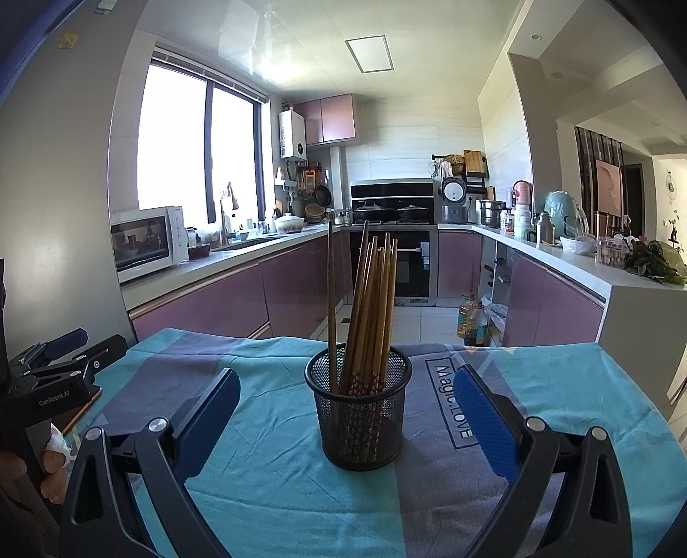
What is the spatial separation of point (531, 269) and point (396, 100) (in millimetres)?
2554

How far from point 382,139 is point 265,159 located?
1.317 metres

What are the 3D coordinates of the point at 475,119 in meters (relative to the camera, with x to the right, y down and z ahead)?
(1.464, -1.989, 2.194)

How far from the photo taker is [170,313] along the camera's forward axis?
2.289ft

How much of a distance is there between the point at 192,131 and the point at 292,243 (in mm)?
1162

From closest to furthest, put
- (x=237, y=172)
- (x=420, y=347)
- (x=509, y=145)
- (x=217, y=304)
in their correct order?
(x=420, y=347), (x=217, y=304), (x=509, y=145), (x=237, y=172)

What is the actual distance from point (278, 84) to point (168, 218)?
202.5 centimetres

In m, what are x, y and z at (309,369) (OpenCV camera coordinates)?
(-0.030, 0.061, 0.216)

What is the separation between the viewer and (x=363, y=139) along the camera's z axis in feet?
8.588

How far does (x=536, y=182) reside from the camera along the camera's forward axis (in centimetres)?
129.7

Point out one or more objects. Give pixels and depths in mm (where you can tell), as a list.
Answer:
- black mesh holder [359, 411]
- cloth-covered table [275, 480]: 194 mm
- white microwave [146, 243]: 758 mm

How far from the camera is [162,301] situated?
670mm

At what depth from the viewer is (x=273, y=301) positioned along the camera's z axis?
1363 mm

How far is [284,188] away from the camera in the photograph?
7.836 feet

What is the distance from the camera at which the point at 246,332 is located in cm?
111.7

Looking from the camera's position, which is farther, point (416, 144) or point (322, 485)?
point (416, 144)

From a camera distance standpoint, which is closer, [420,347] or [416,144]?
[420,347]

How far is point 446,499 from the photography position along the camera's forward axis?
16.0 cm
